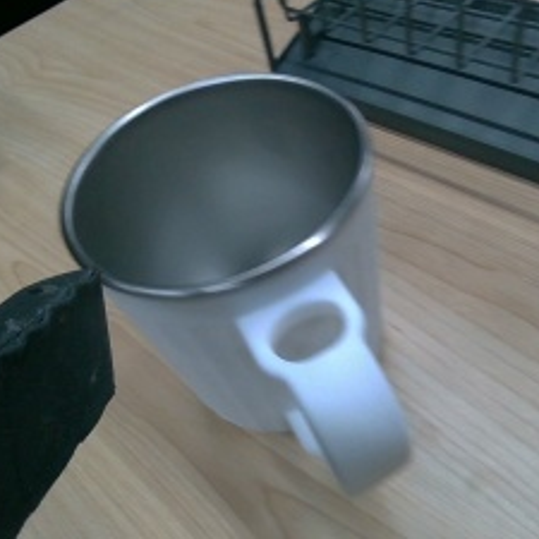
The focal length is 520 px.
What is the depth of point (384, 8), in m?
0.322
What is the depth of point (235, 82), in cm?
17.0
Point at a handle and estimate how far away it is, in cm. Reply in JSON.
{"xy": [305, 336], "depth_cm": 13.0}
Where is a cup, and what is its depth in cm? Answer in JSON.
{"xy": [221, 221], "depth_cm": 19.4}
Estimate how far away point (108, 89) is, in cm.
37.0
